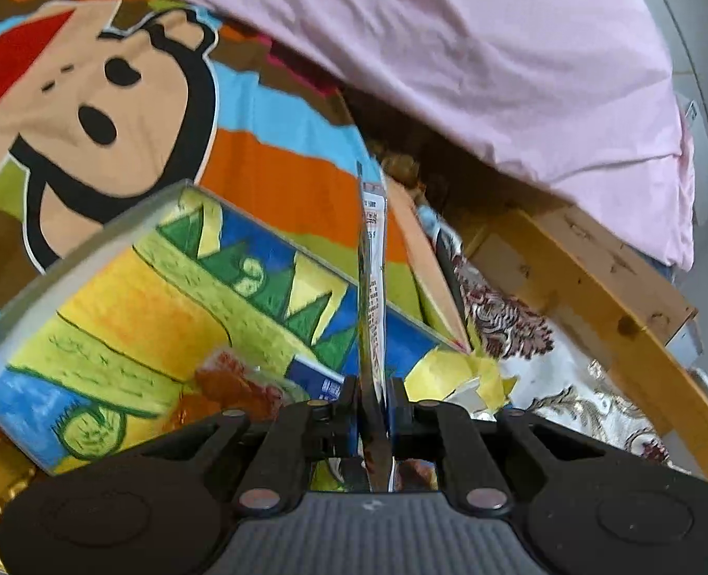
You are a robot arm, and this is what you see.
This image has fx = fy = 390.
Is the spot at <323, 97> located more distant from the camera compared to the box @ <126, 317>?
yes
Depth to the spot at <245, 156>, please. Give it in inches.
I'd estimate 13.6 inches.
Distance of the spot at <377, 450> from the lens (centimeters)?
11.1 centimeters from the camera.
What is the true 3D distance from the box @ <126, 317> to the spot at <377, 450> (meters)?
Roughly 0.197 meters in a straight line.
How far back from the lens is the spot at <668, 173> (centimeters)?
Depth: 52.8 centimeters.
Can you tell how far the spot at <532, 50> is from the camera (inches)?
16.8 inches, roughly.
